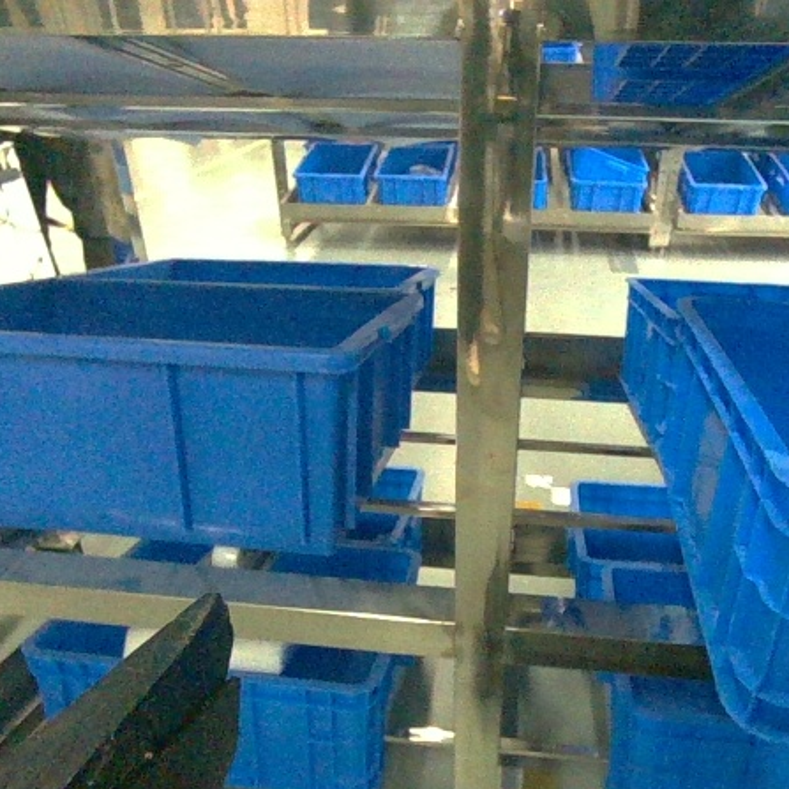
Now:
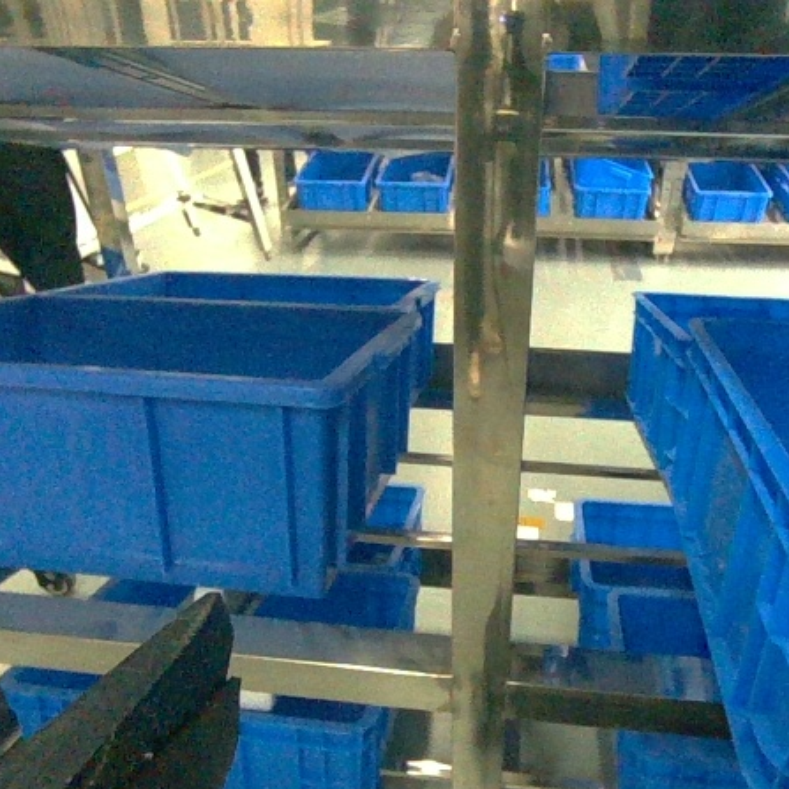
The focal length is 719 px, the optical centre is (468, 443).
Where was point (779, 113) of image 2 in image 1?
[761, 100]
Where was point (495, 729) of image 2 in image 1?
[494, 676]
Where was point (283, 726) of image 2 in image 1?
[293, 688]
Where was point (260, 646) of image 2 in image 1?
[274, 598]
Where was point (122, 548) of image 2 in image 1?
[145, 509]
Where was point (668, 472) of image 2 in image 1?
[658, 445]
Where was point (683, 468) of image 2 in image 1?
[672, 439]
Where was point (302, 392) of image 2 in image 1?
[315, 359]
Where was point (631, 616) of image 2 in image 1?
[624, 585]
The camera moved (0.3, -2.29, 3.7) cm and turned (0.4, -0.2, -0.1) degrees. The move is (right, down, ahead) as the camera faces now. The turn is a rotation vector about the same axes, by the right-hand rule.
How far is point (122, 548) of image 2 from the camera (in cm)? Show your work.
In image 1: (145, 509)
Lens distortion: small
With the camera's turn undone = (145, 509) rotated by (-0.4, 0.2, 0.1) degrees = (148, 513)
Shift in y = 513 − 548 = -35 px
Pixels from centre = 513 − 443 = 70 px
Depth = (focal length × move down − pixels from centre × move ahead) ÷ shift = (719 × (-2.29) − 70 × 3.7) ÷ (-35) = (-1646.51 − 259) ÷ (-35) = -1905.51 ÷ (-35) = 54.4 cm
